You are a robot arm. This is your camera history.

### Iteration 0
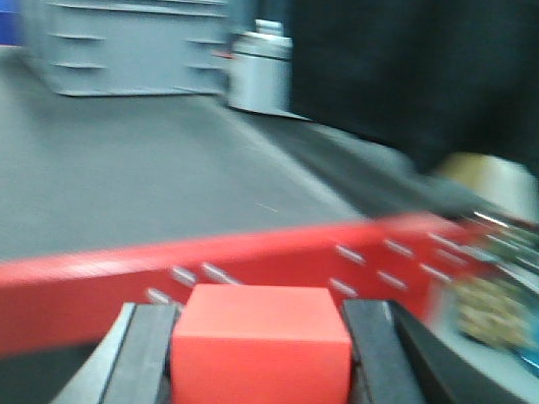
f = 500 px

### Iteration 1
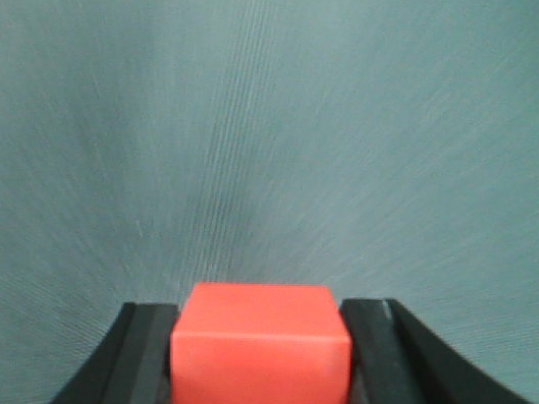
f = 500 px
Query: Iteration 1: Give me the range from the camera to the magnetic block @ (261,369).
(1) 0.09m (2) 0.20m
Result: 1
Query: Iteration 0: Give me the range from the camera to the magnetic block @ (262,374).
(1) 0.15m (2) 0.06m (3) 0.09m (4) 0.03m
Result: 3
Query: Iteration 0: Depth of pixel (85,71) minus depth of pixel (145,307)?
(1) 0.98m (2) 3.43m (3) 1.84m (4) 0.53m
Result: 1
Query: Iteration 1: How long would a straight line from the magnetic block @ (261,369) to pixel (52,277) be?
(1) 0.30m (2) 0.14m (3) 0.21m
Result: 2
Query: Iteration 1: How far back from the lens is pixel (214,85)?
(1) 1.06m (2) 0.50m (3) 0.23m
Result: 3
